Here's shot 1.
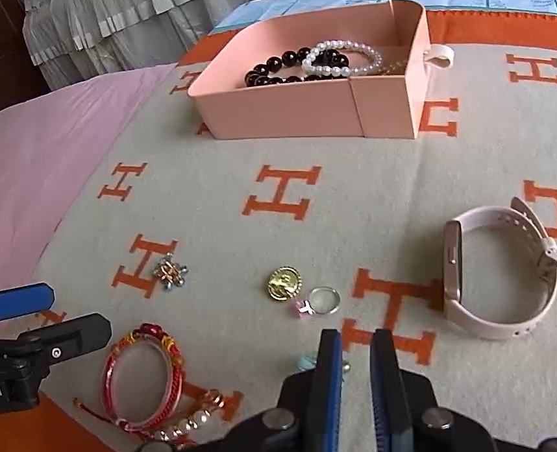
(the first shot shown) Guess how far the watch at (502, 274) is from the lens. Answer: That's 16.7 cm.
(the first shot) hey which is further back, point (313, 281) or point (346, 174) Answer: Point (346, 174), by depth.
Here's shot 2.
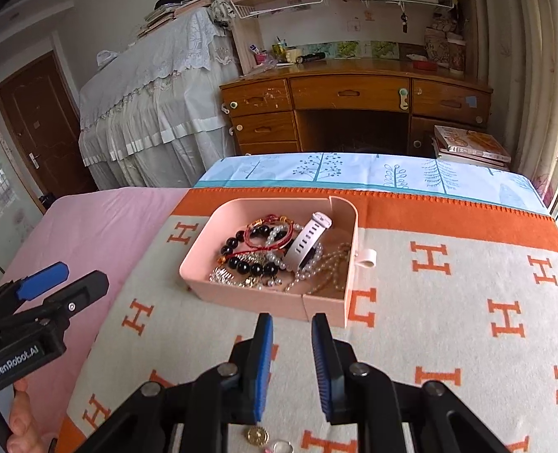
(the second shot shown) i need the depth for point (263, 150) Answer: Estimated at 125.0 cm.
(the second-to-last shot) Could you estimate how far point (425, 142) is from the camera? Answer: 23.8 cm.
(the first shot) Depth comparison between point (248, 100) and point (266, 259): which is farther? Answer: Point (248, 100) lies farther out.
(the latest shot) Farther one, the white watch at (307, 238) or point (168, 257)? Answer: Probably point (168, 257).
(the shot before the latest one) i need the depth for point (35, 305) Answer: 23.6 cm or so.
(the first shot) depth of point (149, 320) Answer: About 23.3 cm.
